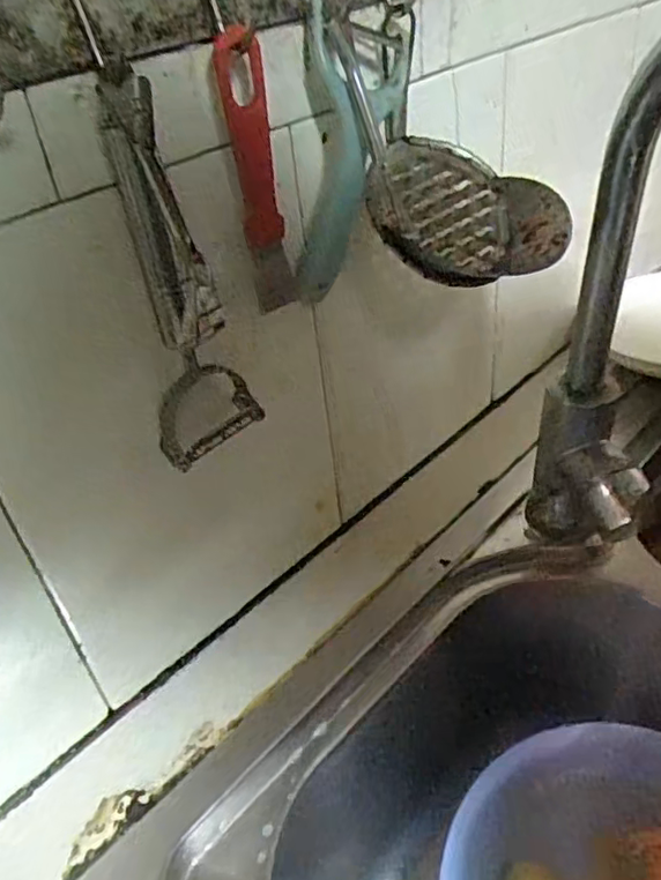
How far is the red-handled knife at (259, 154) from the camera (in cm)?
32.5
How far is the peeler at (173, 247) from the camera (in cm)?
30.4
